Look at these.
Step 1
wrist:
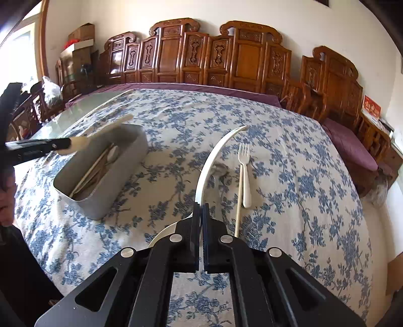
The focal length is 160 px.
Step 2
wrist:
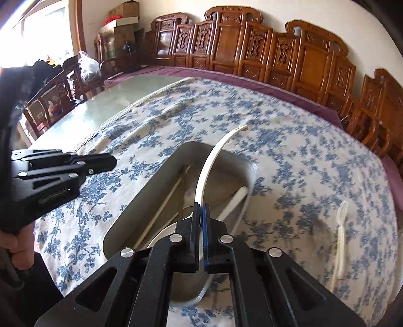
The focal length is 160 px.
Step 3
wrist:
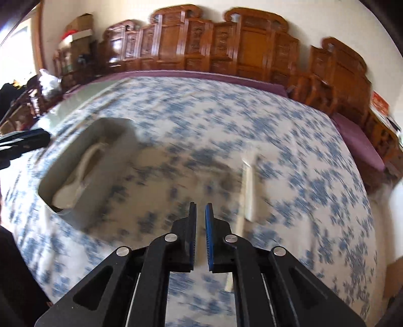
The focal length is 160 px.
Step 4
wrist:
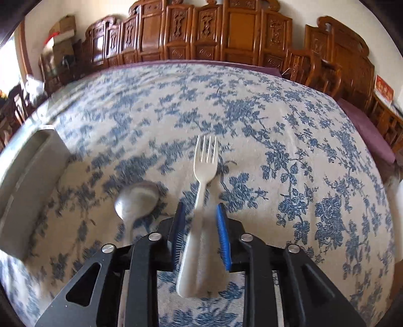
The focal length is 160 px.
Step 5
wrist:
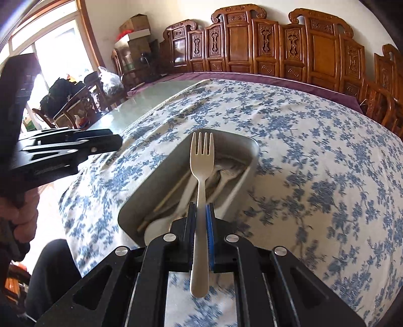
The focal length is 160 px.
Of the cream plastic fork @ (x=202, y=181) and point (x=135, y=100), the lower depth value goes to the cream plastic fork @ (x=202, y=181).
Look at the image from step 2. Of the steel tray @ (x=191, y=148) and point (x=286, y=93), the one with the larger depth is point (x=286, y=93).
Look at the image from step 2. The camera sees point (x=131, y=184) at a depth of 25.3 cm.
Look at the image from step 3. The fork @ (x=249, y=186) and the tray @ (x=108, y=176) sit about 21.8 cm from each other.
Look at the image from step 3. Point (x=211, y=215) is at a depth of 10.4 cm.
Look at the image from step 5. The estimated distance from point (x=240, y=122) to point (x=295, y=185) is 20.1 cm.
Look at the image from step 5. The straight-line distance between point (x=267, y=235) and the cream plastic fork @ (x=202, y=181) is 11.7 cm.
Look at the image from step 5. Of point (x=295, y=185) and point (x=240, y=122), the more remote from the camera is point (x=240, y=122).
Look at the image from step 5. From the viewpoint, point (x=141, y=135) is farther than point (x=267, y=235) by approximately 23.6 cm.
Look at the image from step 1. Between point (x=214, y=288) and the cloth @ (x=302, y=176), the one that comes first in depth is point (x=214, y=288).
